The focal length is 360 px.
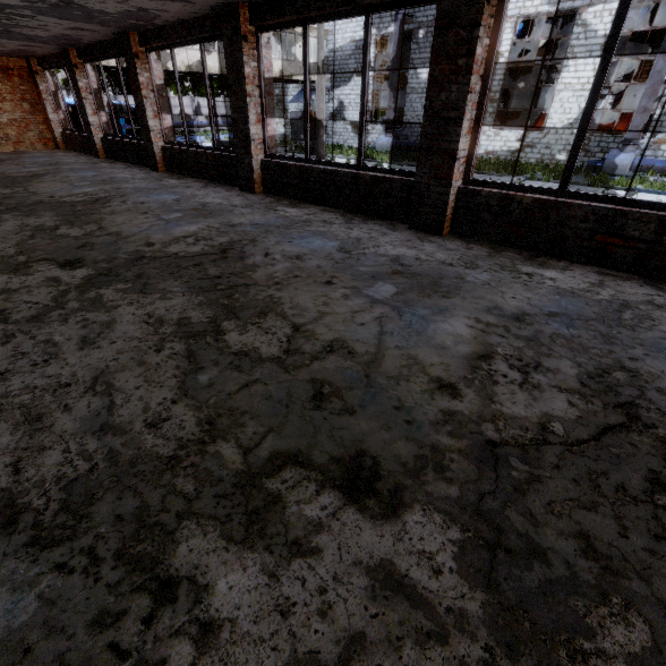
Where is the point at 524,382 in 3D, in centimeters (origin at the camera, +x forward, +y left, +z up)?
(263, -137, -35)

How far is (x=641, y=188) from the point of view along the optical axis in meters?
15.0

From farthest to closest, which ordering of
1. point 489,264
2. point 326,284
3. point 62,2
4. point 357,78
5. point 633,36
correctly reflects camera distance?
point 633,36
point 357,78
point 62,2
point 489,264
point 326,284

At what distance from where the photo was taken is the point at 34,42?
10.5 m

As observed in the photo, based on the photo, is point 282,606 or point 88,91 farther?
point 88,91

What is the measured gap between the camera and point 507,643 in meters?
1.33

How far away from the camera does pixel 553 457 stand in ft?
6.77

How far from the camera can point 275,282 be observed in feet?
13.2

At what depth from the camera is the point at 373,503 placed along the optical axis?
5.88ft

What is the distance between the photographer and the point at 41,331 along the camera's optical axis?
121 inches

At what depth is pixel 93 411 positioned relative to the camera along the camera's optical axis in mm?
2271

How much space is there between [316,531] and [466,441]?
40.3 inches

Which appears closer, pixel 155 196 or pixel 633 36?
pixel 155 196

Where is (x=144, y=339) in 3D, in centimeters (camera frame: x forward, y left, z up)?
(299, 158, -5)

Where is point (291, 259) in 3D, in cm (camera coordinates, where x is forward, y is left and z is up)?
(462, 53, 93)

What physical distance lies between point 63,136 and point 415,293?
18.5 metres

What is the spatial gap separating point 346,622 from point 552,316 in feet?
10.4

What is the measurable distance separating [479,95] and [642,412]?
14.3 ft

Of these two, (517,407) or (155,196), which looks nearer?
(517,407)

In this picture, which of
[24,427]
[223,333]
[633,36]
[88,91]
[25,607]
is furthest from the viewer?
[633,36]

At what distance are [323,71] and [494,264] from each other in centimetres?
1838

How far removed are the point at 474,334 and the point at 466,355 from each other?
350 mm

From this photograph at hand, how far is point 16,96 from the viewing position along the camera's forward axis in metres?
14.4
